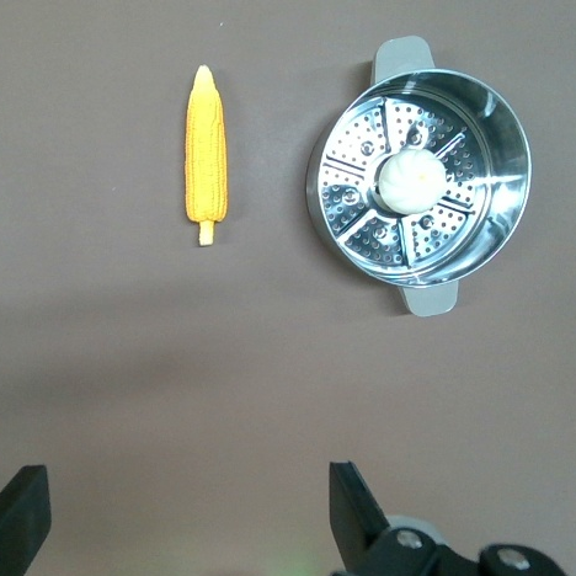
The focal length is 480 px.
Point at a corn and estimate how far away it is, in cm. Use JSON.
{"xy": [207, 150], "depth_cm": 55.7}
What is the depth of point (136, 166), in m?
0.594
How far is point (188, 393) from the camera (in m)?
0.642
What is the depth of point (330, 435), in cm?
65.3
